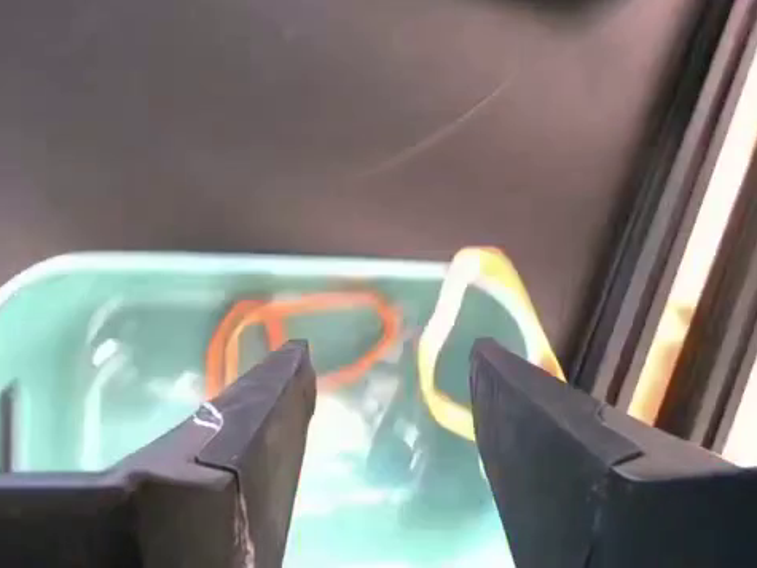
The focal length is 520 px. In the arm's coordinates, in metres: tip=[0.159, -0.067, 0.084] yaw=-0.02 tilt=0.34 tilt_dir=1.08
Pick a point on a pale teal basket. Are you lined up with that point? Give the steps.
Pale teal basket: at (32, 337)
Going straight down, the gripper lands at: (336, 314)
Gap right in the picture ~ -0.110 m
Gap up in the picture ~ -0.005 m
Picture right, in the arm's axes = (cos(yaw), sin(yaw)) = (cos(-0.02), sin(-0.02)) = (1.000, -0.020)
Picture up, in the arm's axes = (-sin(yaw), cos(yaw)) = (0.020, 1.000)
Move = gap right * picture right + gap up * picture up = -0.110 * (1.000, -0.020) + (-0.005) * (0.020, 1.000) = (-0.110, -0.003) m
New position = tip + move = (0.159, -0.067) + (-0.110, -0.003) = (0.049, -0.070) m
Length of the move = sqrt((-0.110)**2 + (-0.003)**2) = 0.110 m
Lined up (within 0.02 m)? 0.110 >= 0.02, so no
